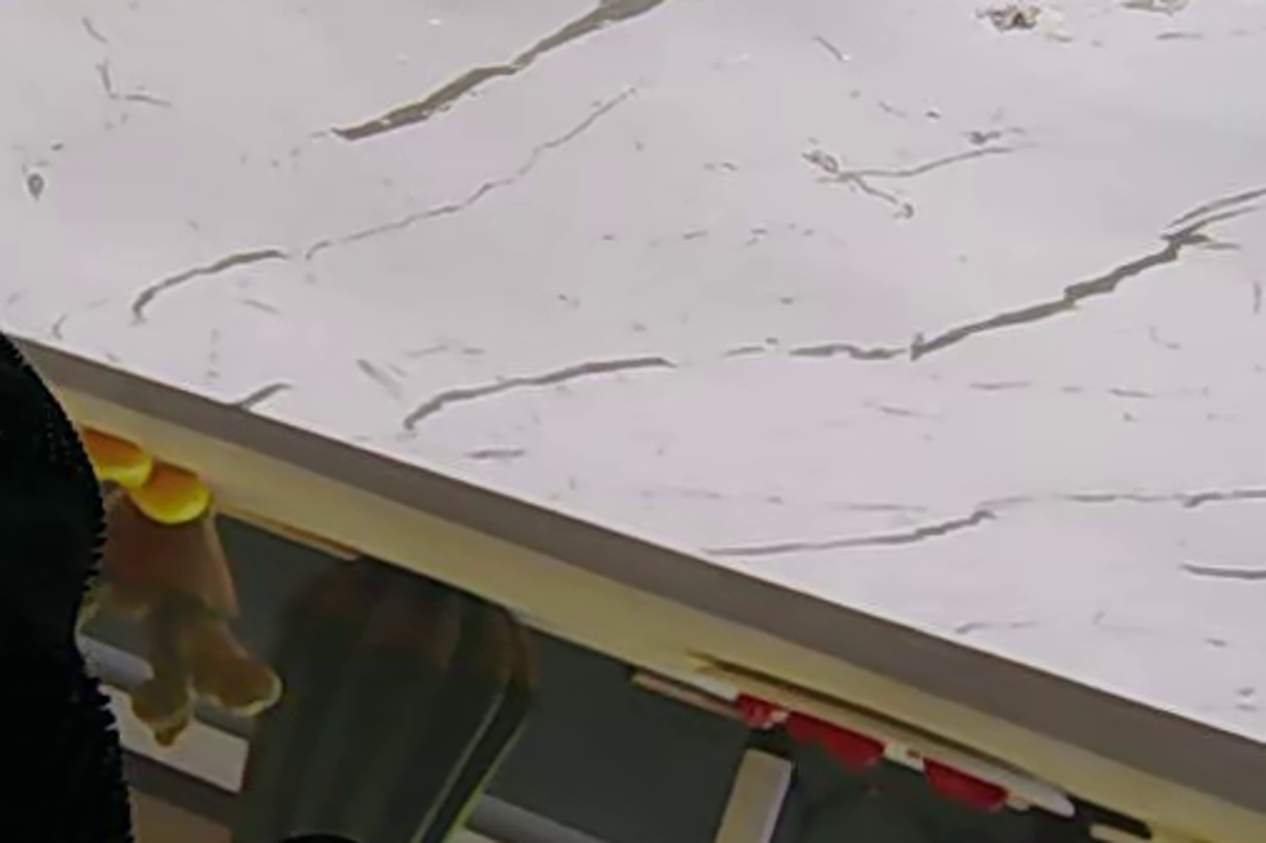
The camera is thirteen centimetres above the countertop.
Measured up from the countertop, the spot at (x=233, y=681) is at six centimetres.
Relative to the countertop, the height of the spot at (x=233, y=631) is three centimetres.
